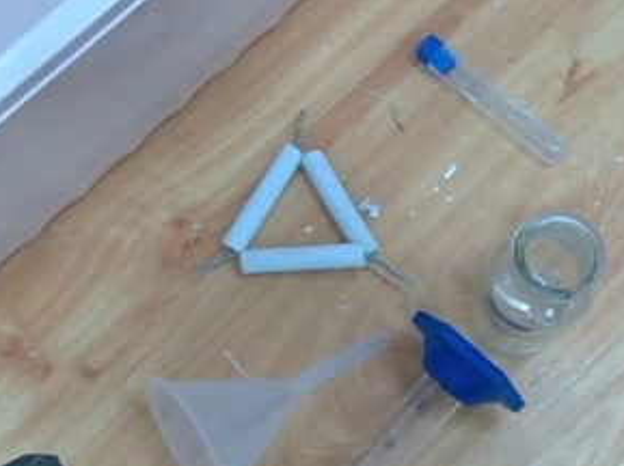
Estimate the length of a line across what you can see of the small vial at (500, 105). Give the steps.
Actual span ~ 8.3 cm
Opposite edges: (422, 44), (565, 156)
Span in pixels = sqrt((565 - 422)**2 + (156 - 44)**2) = 182 px
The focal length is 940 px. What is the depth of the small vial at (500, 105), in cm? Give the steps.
Depth = focal length * actual span / span in pixels = 940 * 8.3 / 182 = 42.9 cm
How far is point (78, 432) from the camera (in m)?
0.405
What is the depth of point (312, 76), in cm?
43.5
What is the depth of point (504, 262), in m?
0.348
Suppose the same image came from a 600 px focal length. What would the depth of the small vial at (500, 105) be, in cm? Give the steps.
Depth = focal length * actual span / span in pixels = 600 * 8.3 / 182 = 27.4 cm
